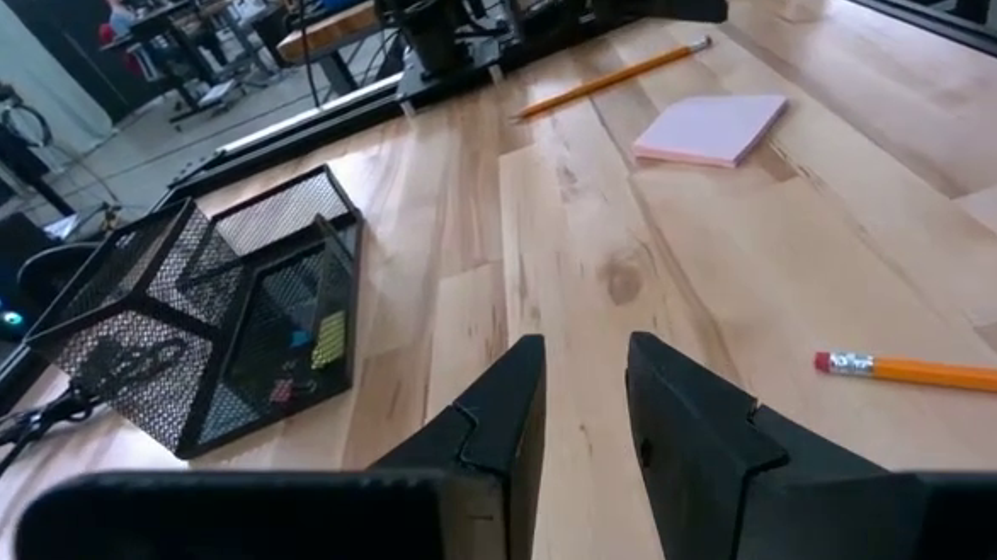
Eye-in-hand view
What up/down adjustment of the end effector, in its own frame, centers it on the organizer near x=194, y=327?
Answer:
7.6 cm down.
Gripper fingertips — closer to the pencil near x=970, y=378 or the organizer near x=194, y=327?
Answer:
The pencil.
